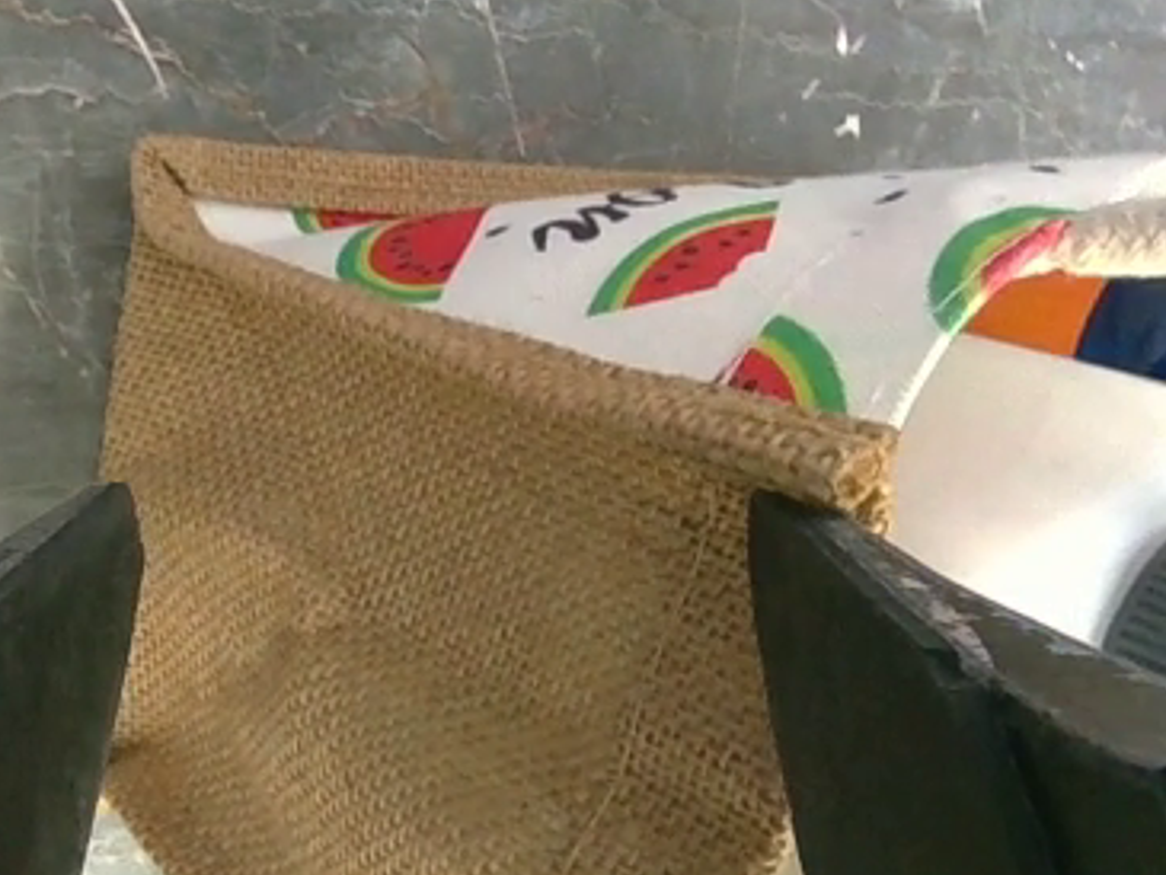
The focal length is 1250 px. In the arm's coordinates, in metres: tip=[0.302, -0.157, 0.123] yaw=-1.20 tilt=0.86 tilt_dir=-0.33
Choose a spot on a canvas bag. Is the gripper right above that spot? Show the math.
Canvas bag: at (442, 755)
Going straight down, the gripper lands at: (83, 332)
Gap right in the picture: about 0.010 m
Gap up in the picture: about -0.044 m
Picture right, in the arm's axes = (cos(yaw), sin(yaw)) = (cos(-1.20), sin(-1.20)) = (0.362, -0.932)
Picture up, in the arm's axes = (-sin(yaw), cos(yaw)) = (0.932, 0.362)
Move = gap right * picture right + gap up * picture up = 0.010 * (0.362, -0.932) + (-0.044) * (0.932, 0.362) = (-0.037, -0.025) m
Target = tip + move = (0.302, -0.157) + (-0.037, -0.025) = (0.265, -0.182) m
Distance to move = sqrt((-0.037)^2 + (-0.025)^2) = 0.045 m
Lined up (within 0.02 m)? 0.045 >= 0.02, so no
